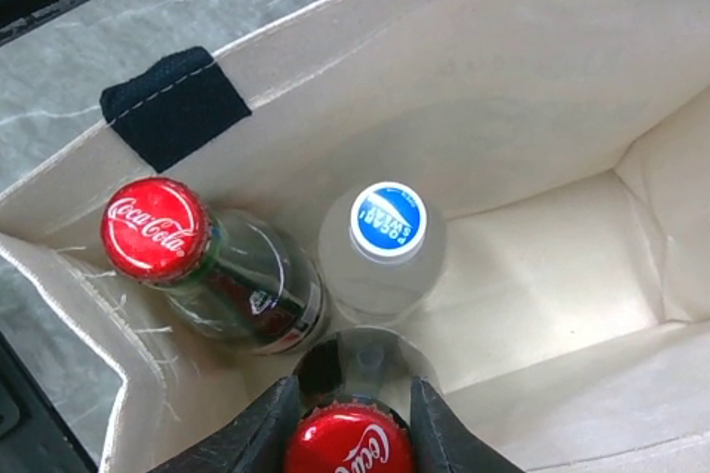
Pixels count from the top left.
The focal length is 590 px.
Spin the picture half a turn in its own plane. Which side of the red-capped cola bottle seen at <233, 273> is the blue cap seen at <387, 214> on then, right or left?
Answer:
left
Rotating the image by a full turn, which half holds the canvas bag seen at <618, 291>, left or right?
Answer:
right
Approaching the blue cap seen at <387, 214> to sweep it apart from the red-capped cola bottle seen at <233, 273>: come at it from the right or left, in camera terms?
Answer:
left
